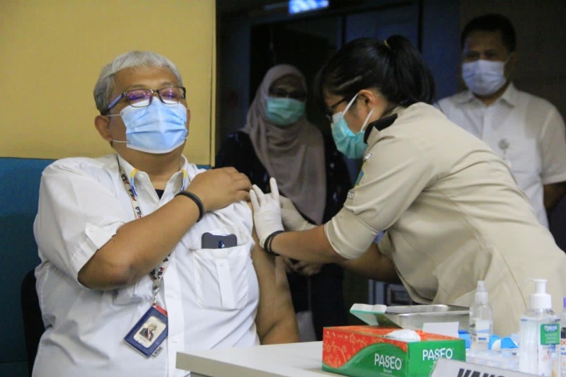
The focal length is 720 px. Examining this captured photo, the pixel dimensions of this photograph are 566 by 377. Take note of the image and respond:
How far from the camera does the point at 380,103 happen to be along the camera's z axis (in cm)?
230

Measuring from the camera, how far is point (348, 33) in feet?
11.4

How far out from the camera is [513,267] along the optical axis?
1.99 m

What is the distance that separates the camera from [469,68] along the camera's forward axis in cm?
329

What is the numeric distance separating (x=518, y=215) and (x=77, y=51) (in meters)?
1.61

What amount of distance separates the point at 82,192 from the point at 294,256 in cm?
68

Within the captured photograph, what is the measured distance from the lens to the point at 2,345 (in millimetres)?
2299

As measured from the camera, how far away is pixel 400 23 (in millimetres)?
3453

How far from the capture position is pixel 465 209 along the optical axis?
207 cm

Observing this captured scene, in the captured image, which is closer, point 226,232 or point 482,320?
point 482,320

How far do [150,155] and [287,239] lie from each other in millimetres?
505

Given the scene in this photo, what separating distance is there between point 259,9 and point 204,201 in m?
1.56

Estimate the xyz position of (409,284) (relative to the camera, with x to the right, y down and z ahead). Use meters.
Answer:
(0.40, 0.30, 2.24)

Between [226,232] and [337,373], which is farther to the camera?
[226,232]

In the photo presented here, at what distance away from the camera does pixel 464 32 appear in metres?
3.34

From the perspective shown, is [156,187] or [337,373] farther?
[156,187]

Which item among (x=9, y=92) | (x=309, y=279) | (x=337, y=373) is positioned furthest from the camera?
(x=309, y=279)

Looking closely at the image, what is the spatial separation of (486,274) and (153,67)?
1.18 meters

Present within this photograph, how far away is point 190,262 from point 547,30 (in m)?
2.11

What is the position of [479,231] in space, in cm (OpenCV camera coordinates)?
(56, 12, 204)

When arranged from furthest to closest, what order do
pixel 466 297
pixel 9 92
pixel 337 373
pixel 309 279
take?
pixel 309 279
pixel 9 92
pixel 466 297
pixel 337 373

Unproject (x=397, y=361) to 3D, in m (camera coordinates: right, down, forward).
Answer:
(0.19, 0.28, 1.16)

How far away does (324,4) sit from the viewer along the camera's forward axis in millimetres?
3516
